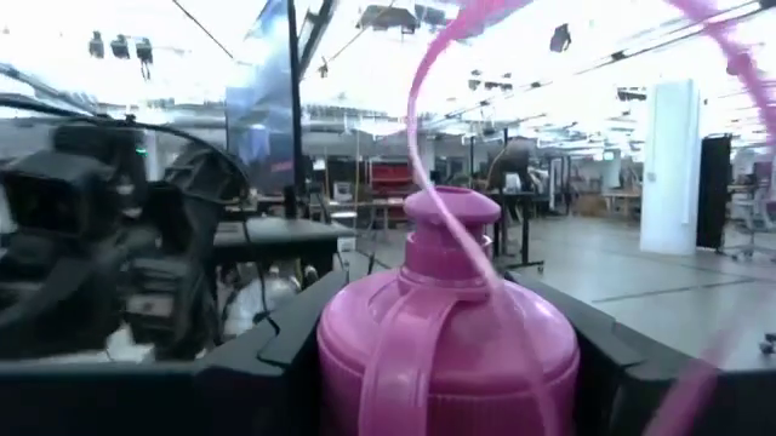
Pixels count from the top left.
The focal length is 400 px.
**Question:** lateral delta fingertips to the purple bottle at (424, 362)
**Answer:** left 0.5 cm

